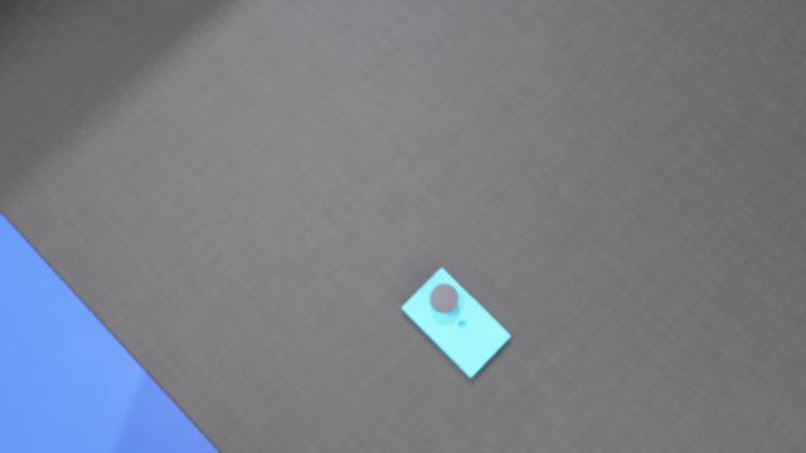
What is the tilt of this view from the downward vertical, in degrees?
11°

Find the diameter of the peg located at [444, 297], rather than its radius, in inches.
0.8 inches

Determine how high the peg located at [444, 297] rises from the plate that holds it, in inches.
0.5 inches

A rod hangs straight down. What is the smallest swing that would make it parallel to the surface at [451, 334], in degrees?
89°

